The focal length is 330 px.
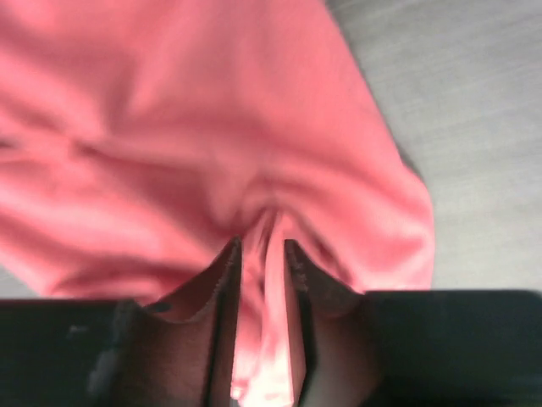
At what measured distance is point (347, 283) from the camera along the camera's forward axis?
0.544 ft

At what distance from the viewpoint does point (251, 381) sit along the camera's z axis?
0.21 meters

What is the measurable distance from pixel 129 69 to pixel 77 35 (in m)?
0.02

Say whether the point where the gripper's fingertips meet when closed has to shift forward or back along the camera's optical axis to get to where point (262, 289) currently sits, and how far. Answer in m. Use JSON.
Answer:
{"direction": "forward", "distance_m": 0.033}

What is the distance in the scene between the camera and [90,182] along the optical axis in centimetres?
15.1

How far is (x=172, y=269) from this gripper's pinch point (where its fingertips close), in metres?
0.06

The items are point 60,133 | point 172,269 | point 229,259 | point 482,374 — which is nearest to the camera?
point 482,374

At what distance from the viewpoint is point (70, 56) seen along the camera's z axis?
120 millimetres

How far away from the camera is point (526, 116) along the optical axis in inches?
4.89

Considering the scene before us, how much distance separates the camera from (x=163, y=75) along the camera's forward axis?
12.2cm

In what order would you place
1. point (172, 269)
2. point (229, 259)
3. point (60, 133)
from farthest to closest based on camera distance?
point (172, 269) → point (60, 133) → point (229, 259)

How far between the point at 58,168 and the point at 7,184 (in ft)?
0.09

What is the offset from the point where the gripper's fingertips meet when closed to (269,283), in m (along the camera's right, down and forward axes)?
(0.002, 0.023, 0.024)

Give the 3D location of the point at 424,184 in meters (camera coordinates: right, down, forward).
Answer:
(0.068, -0.009, 0.147)

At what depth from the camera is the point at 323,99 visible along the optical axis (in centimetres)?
12.3

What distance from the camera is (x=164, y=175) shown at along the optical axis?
0.492ft

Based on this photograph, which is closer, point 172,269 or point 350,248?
point 350,248

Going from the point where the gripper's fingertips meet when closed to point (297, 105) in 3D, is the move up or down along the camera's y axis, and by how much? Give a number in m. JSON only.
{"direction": "up", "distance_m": 0.056}

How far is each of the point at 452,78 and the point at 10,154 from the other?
7.31 inches

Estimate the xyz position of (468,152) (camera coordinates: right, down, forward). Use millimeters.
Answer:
(81, -22, 136)

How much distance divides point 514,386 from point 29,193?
0.18m

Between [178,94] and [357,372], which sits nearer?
[357,372]

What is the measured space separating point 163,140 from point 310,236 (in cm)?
7.9

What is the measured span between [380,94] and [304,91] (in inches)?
1.15

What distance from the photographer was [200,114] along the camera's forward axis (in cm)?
13.1

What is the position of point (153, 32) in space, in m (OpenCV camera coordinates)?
(-0.041, -0.059, 0.113)
